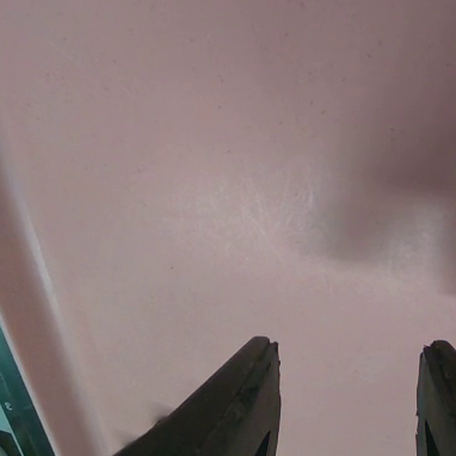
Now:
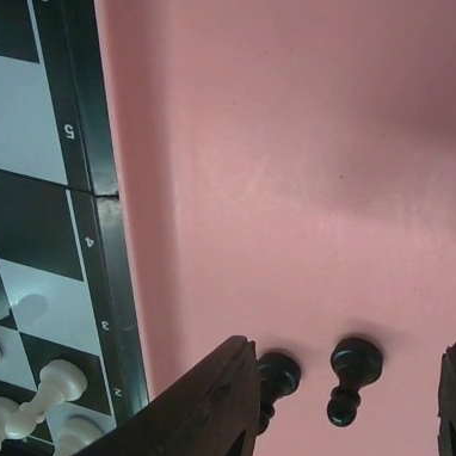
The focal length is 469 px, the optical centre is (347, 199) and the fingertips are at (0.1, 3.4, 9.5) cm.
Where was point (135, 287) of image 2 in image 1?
[22, 372]
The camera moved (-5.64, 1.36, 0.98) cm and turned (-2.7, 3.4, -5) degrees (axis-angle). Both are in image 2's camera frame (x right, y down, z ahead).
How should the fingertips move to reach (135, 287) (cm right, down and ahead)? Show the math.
Same point in image 1: (22, 372)
Lens distortion: small
Corrected for the turn = (22, 372) rotated by (2.7, -3.4, 5) degrees = (-29, 324)
Shift in x = -29 - 135 = -164 px
Pixels from centre = -29 - 347 = -376 px
Depth = (focal length × move right - pixels from centre × move ahead) / shift = (469 × (-5.64) - (-376) × 0.98) / (-164) = (-2645.16 - (-368.48)) / (-164) = -2276.68 / (-164) = 13.9 cm
Right of the camera = (x - centre x) × depth / focal length = (135 - 347) × 13.9 / 469 = -6.3 cm
Down from the camera = (y - centre y) × depth / focal length = (287 - 199) × 13.9 / 469 = 2.6 cm
From the fingertips = (right, down, depth) - fingertips = (-6.3, 2.6, 13.9) - (0.1, 3.4, 9.5) = (-6.4, -0.8, 4.4) cm
Between the fingers? no
